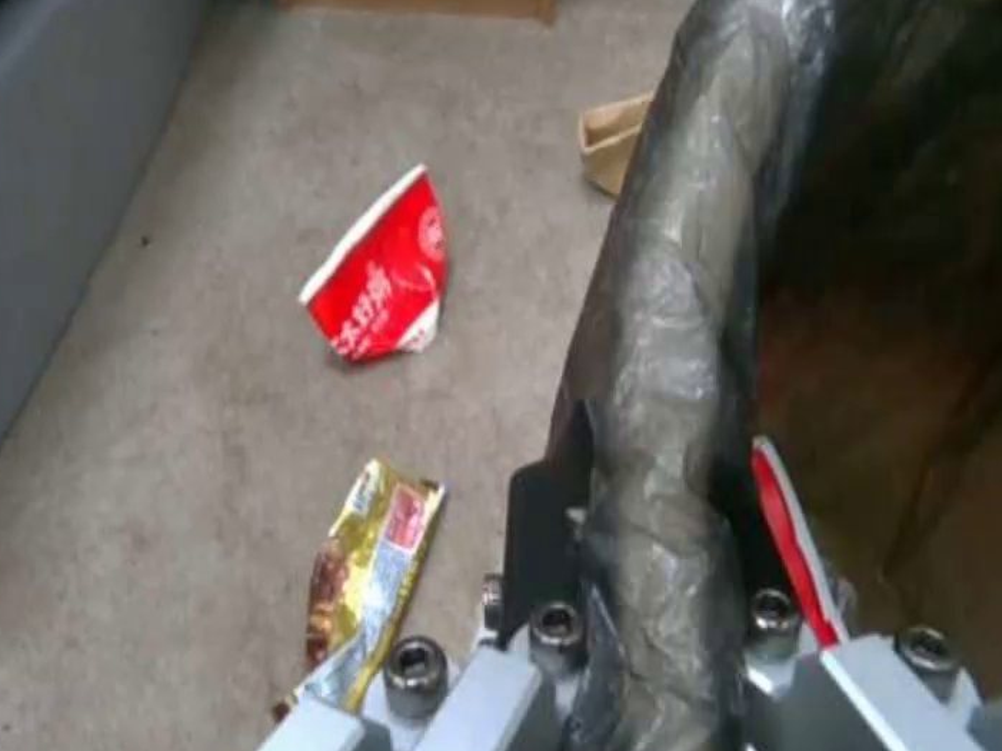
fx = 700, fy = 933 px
How big is the crushed red cup along its longest side? Use centimeters. Tell me briefly.
Answer: Estimated 14.6 centimeters.
Depth reading at the yellow wrapper? Use centimeters. Tell me briefly.
Answer: That's 51.4 centimeters.
Depth to the crushed red cup, please. Use centimeters. Tell me briefly.
Answer: The camera is 63.5 centimeters from the crushed red cup.
